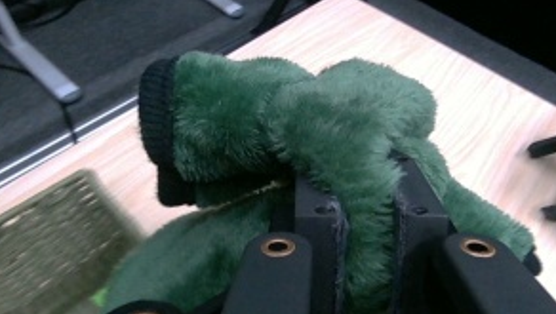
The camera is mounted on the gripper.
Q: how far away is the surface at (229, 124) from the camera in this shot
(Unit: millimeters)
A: 105 millimeters from the camera.
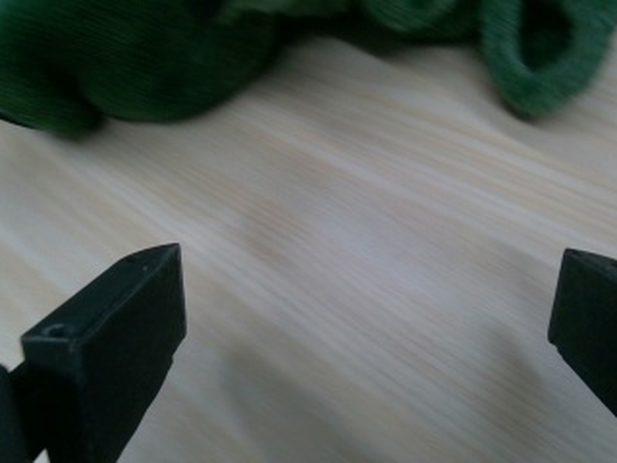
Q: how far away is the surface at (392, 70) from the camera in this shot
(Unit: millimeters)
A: 162 millimeters from the camera.
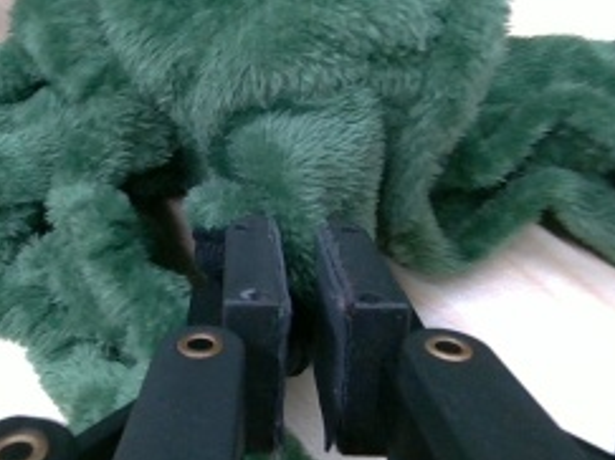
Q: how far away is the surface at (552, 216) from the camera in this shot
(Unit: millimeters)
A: 183 millimeters from the camera.
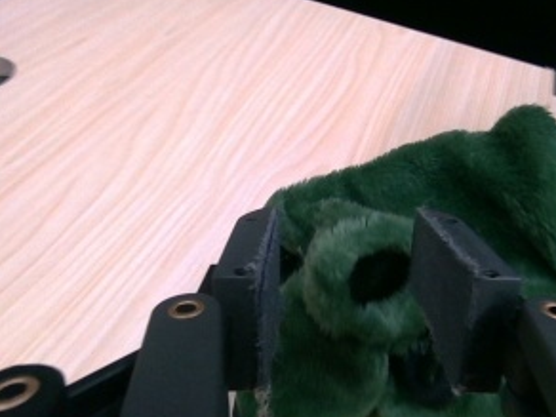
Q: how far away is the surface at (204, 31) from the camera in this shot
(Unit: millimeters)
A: 387 millimeters from the camera.
